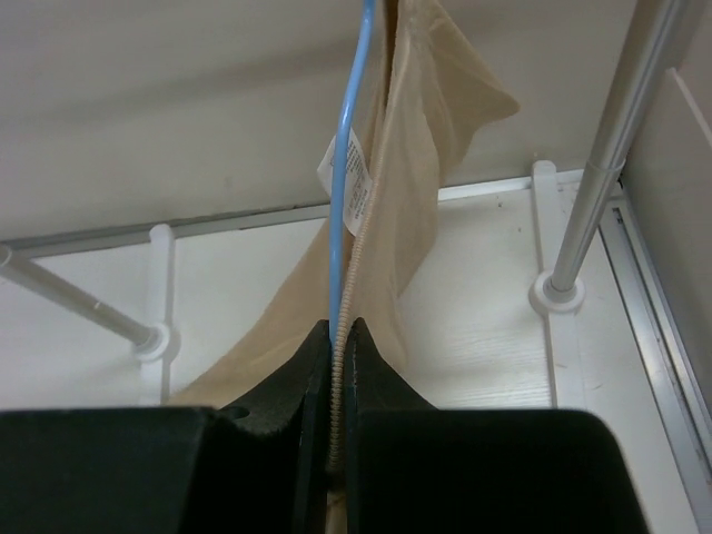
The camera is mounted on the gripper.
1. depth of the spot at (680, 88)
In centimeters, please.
Depth: 44.8 centimeters.
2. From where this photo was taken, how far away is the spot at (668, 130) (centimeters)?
47.9 centimeters from the camera.
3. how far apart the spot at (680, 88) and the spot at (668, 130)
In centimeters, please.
Roughly 4.7 centimeters.
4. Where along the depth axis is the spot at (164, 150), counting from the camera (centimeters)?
57.3 centimeters, roughly.
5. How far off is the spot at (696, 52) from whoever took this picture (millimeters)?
It's roughly 425 millimeters from the lens.
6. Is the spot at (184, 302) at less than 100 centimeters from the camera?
yes
